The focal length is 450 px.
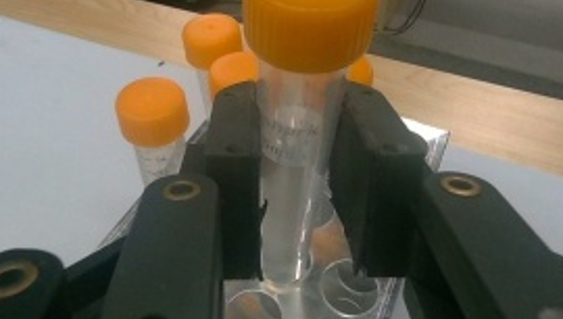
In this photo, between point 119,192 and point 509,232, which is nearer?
point 509,232

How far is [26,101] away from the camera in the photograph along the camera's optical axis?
1.069 ft

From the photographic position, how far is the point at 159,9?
44.6 centimetres

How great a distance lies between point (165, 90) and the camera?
0.442 ft

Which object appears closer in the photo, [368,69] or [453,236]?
[453,236]

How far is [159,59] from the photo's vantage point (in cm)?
39.2

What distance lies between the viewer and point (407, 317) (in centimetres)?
22.3

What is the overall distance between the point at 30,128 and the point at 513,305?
326mm

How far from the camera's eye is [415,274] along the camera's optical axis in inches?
3.21

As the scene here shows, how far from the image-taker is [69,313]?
0.062m

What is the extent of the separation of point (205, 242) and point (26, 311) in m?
0.022

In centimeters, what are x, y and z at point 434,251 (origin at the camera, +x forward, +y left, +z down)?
(7.0, -2.3, 1.4)

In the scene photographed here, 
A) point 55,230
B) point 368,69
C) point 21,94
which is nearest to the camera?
point 368,69

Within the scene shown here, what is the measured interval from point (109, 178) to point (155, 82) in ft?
0.524

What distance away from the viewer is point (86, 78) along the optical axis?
1.122 ft

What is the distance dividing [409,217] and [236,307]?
85 millimetres

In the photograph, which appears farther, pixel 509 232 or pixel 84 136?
pixel 84 136

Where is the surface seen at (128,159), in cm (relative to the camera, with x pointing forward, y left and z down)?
(28.7, 9.8, 0.0)

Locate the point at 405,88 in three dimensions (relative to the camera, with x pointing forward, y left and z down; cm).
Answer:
(35.9, -9.7, -5.6)

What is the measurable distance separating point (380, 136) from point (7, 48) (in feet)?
1.293

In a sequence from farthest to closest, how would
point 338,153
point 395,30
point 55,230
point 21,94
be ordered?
point 395,30 → point 21,94 → point 55,230 → point 338,153

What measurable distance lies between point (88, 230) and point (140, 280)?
220 mm

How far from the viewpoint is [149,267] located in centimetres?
5.7
